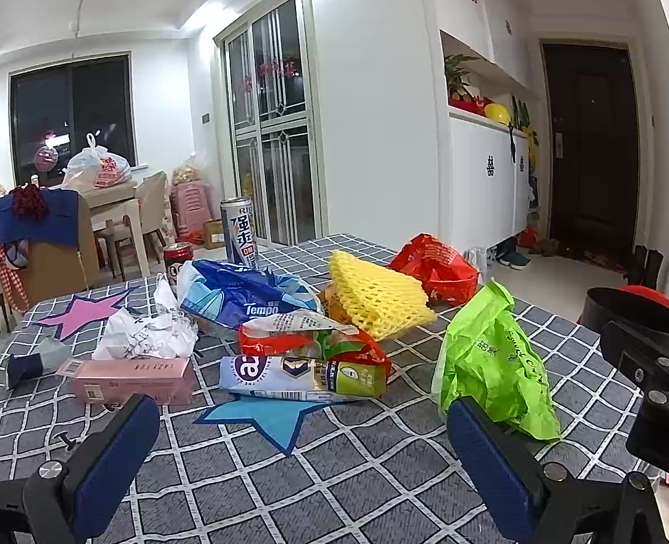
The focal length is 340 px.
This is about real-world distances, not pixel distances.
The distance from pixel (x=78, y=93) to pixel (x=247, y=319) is 3.8 meters.
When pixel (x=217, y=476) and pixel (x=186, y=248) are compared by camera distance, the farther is pixel (x=186, y=248).
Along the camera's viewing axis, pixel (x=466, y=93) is 1.6 meters out.
